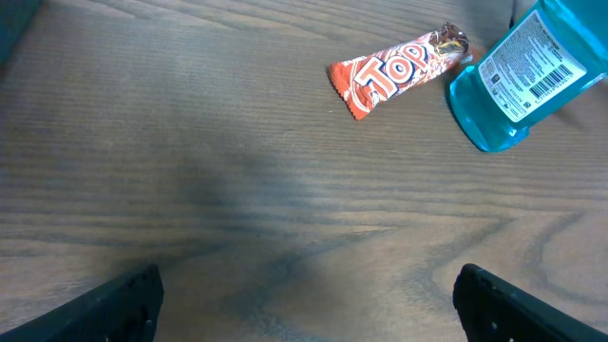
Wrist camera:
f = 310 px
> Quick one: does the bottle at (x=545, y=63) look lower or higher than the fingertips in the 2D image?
higher
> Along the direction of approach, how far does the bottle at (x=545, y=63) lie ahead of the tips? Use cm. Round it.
approx. 15 centimeters
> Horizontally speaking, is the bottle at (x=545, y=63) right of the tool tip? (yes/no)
yes
